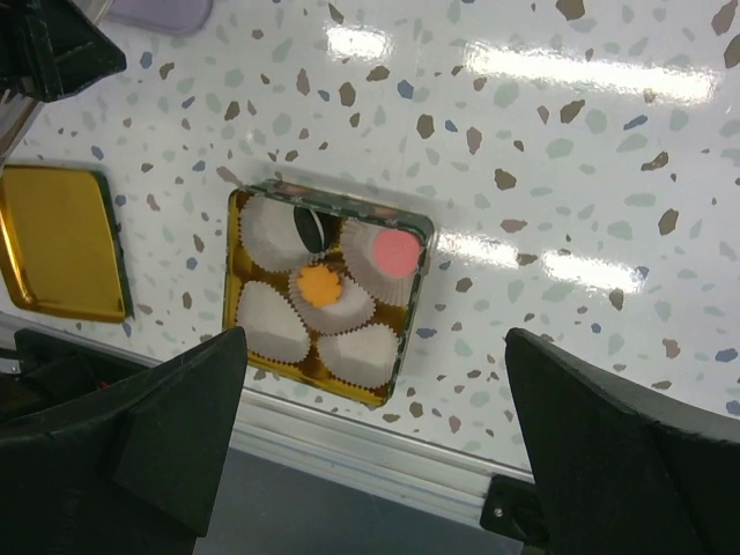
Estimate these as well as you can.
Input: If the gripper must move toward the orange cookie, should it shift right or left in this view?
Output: left
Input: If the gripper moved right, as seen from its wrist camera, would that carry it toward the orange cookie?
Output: no
